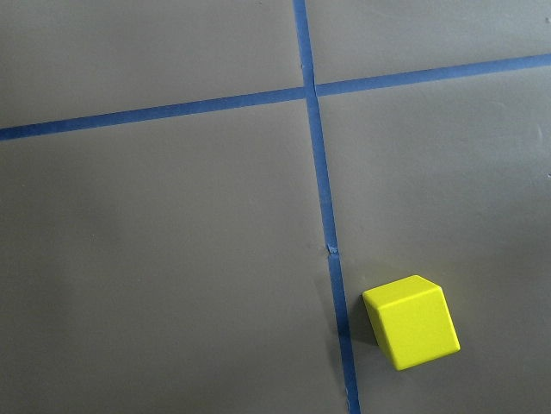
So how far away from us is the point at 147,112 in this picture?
13.1 in
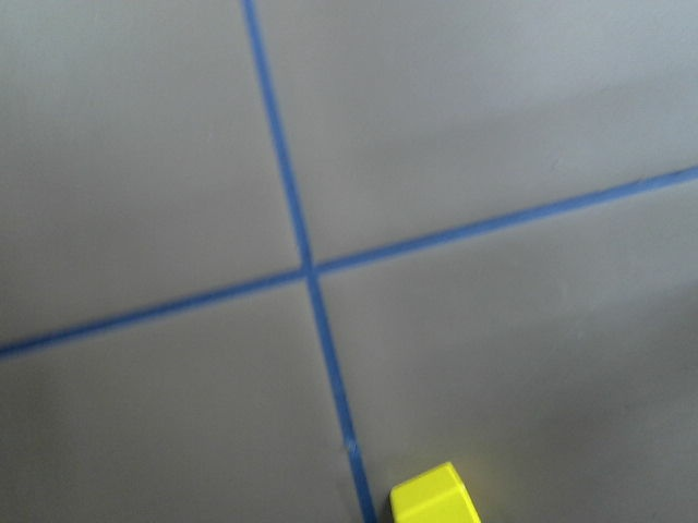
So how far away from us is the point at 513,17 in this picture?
16.0 in
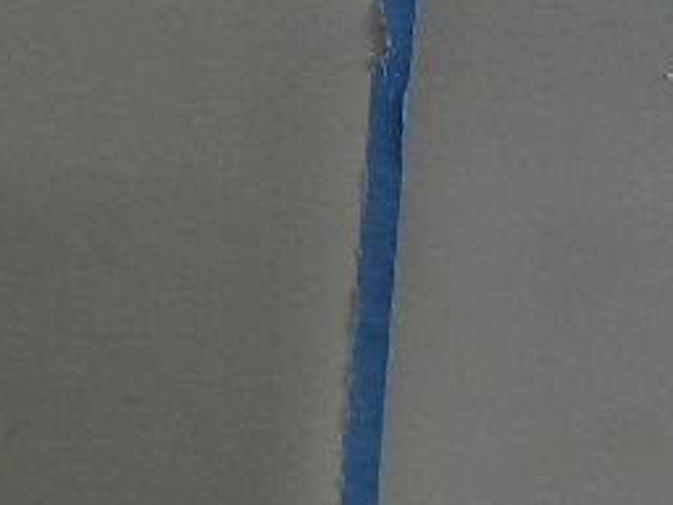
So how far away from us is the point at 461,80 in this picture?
12.5 in
